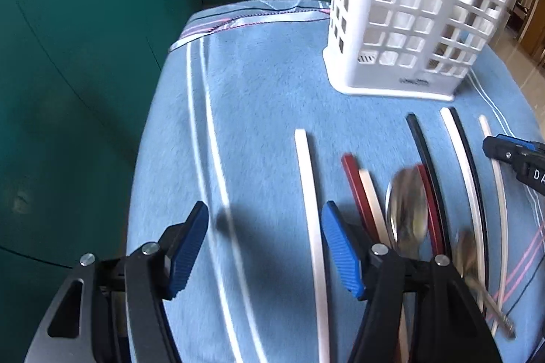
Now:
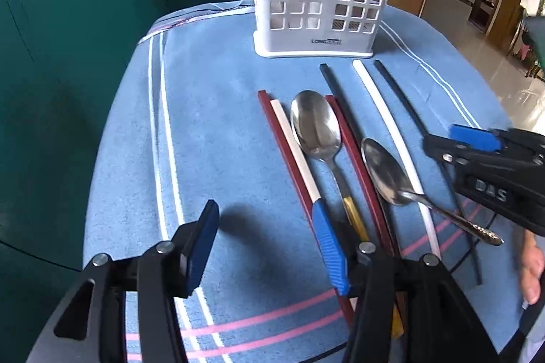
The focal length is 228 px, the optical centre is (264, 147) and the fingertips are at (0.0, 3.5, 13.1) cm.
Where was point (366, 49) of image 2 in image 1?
[450, 92]
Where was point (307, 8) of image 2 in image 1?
[406, 43]
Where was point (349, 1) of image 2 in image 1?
[451, 40]
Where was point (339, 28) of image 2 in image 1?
[431, 69]
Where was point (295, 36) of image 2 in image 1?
[383, 72]
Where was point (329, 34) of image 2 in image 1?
[420, 74]
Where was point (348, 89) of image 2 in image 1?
[436, 152]
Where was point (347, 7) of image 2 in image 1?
[447, 47]
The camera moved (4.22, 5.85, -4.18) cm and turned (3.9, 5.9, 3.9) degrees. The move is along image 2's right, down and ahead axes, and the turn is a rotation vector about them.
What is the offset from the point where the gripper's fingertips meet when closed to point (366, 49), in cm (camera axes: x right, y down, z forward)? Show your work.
Same point in image 1: (450, 92)
Lens distortion: significant, but it mostly cancels in the depth
Corrected for the turn = (450, 92) rotated by (-3.9, -5.9, -3.9) degrees = (408, 101)
Parallax in y = 101 - 49 = 52 px
Pixels from centre = 101 - 147 = -46 px
Depth = (focal length * move down - pixels from centre * move ahead) / parallax = (228 * 5.85 - (-46) * (-4.18)) / 52 = (1333.8 - 192.28) / 52 = 1141.52 / 52 = 22.0 cm
Right of the camera ≈ 11.6 cm
Down from the camera ≈ -10.9 cm
From the fingertips = (right, down, depth) - fingertips = (11.6, -10.9, 22.0) - (0.0, 3.5, 13.1) = (11.6, -14.4, 8.9) cm
Would closing now pinch that exact spot? no
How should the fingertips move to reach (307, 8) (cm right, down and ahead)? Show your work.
Same point in image 1: (406, 43)
Lens distortion: too large to triangulate
Depth by eye ≈ 18.2 cm
Right of the camera ≈ 4.1 cm
Down from the camera ≈ -13.0 cm
From the fingertips = (right, down, depth) - fingertips = (4.1, -13.0, 18.2) - (0.0, 3.5, 13.1) = (4.1, -16.5, 5.1) cm
Would closing now pinch that exact spot? no
